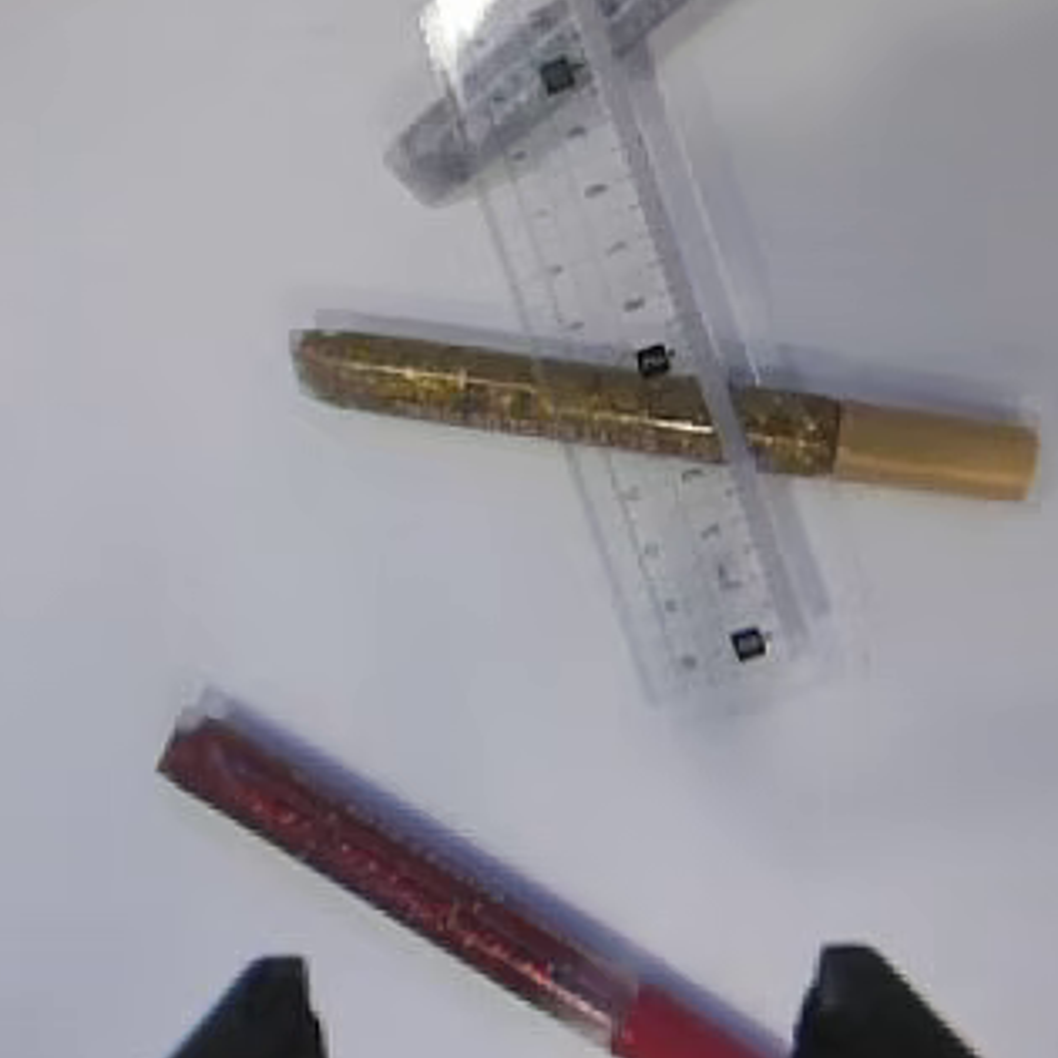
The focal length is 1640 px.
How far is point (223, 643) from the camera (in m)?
0.31
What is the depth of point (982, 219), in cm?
28.0
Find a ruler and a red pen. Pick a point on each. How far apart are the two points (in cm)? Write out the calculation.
Ruler: at (626, 283), depth ≈ 29.2 cm
Red pen: at (475, 911), depth ≈ 29.6 cm
Offset across the image ≈ 11.5 cm
Depth offset = 29.6 - 29.2 = 0.4 cm
Distance = √(offset across the image² + depth offset²) = √(11.5² + 0.4²) = 11.5 cm
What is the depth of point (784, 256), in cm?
28.7
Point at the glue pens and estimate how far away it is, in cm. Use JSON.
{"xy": [659, 414], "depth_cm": 28.3}
